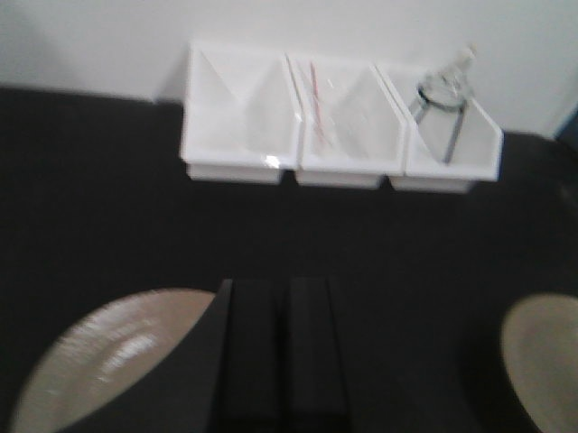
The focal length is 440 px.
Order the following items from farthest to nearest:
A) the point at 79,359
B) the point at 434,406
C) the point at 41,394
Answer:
1. the point at 434,406
2. the point at 79,359
3. the point at 41,394

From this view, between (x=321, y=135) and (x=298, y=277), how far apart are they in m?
0.296

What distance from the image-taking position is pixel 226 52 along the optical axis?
0.728 meters

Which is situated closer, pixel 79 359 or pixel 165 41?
pixel 79 359

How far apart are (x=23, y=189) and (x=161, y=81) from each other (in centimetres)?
29.5

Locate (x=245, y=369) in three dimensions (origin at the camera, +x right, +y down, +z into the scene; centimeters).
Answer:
(-0.6, 3.3, 8.6)

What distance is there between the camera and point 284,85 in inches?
26.90

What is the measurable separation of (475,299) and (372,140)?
0.931ft

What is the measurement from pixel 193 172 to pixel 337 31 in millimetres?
338

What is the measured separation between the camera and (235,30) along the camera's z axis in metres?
0.712

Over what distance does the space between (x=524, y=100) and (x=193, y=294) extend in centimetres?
77.8

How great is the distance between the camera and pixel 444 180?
70.9 cm

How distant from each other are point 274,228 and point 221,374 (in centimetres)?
52.0

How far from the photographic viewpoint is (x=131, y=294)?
1.587ft

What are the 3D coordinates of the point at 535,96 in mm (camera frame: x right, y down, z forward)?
(506, -198, 887)

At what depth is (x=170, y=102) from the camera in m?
0.776

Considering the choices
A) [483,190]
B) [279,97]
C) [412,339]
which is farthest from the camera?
[483,190]

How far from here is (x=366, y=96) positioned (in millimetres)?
766

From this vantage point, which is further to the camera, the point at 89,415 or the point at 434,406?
the point at 434,406

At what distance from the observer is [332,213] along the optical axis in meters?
0.643

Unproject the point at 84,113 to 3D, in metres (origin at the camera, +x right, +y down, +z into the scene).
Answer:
(-0.302, -0.131, 0.702)

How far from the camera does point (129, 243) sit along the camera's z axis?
53.4 centimetres

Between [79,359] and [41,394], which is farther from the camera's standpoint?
[79,359]
